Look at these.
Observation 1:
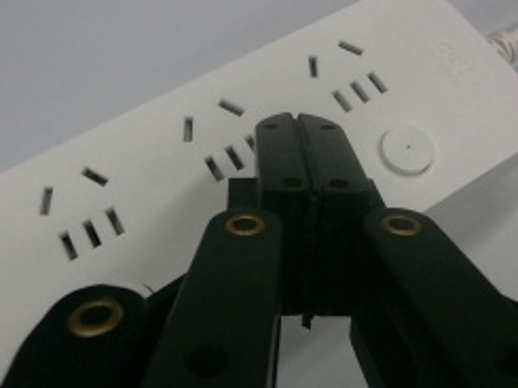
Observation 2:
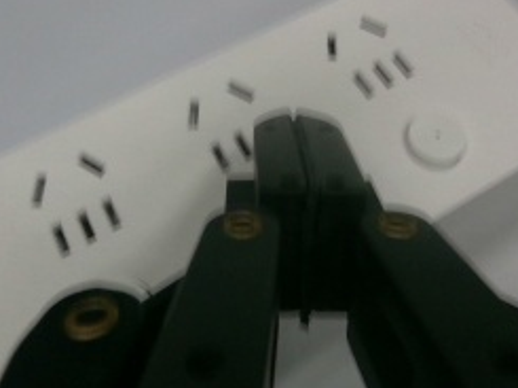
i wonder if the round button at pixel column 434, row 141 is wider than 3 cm nope
